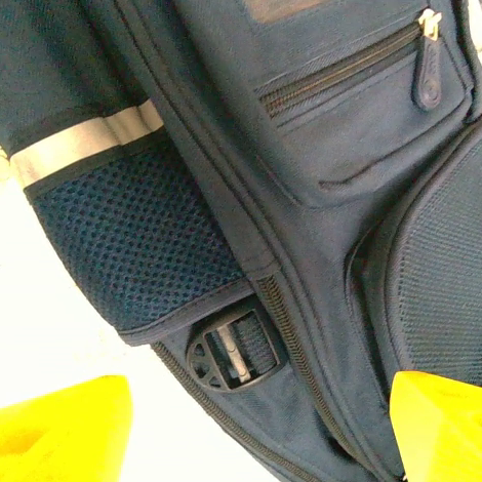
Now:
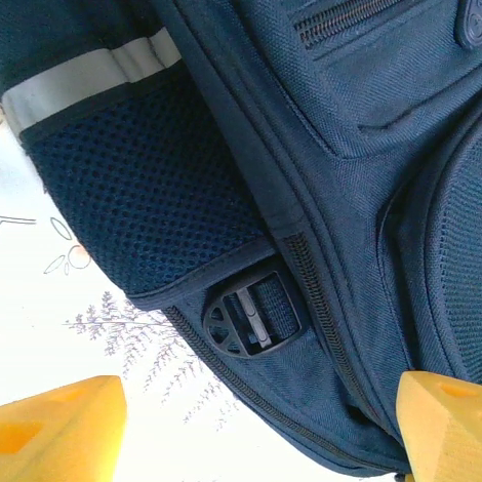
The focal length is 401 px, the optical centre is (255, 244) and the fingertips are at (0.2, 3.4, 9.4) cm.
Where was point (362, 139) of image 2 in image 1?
[323, 194]
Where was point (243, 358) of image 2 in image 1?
[224, 391]
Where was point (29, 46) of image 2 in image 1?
[35, 117]
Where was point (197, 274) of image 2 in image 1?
[180, 312]
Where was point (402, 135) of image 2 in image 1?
[363, 188]
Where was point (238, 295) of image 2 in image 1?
[219, 332]
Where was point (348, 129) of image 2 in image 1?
[309, 185]
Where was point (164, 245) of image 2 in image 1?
[150, 286]
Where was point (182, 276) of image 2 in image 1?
[166, 314]
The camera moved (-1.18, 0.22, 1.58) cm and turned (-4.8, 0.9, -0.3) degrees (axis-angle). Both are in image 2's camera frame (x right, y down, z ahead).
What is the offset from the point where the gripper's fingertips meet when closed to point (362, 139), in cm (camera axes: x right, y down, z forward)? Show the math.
Same point in image 1: (323, 194)
Lens distortion: small
Without the rotation = (323, 194) rotated by (4.8, -0.9, 0.3) degrees = (318, 160)
Disparity in x = 318 - 362 = -44 px
Pixels from centre = 318 - 255 = 63 px
Depth = (focal length * move right - pixels from centre * move ahead) / disparity = (401 * (-1.18) - 63 * 1.58) / (-44) = (-473.18 - 99.54) / (-44) = -572.72 / (-44) = 13.0 cm
Right of the camera = (x - centre x) * depth / focal length = (362 - 255) * 13.0 / 401 = 3.5 cm
Down from the camera = (y - centre y) * depth / focal length = (139 - 244) * 13.0 / 401 = -3.4 cm
From the fingertips = (right, down, depth) - fingertips = (3.5, -3.4, 13.0) - (0.2, 3.4, 9.4) = (3.3, -6.8, 3.6) cm
Between the fingers? no
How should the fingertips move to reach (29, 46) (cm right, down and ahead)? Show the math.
Same point in image 1: (35, 117)
Lens distortion: small
Without the rotation = (35, 117) rotated by (4.8, -0.9, 0.3) degrees = (20, 76)
Disparity in y = 76 - 46 = 30 px
Pixels from centre = 76 - 244 = -168 px
Depth = (focal length * move down - pixels from centre * move ahead) / disparity = (401 * 0.22 - (-168) * 1.58) / 30 = (88.22 - (-265.44)) / 30 = 353.66 / 30 = 11.8 cm
Right of the camera: about -6.8 cm
Down from the camera: about -5.9 cm
From the fingertips = (right, down, depth) - fingertips = (-6.8, -5.9, 11.8) - (0.2, 3.4, 9.4) = (-7.0, -9.3, 2.4) cm
Between the fingers? no
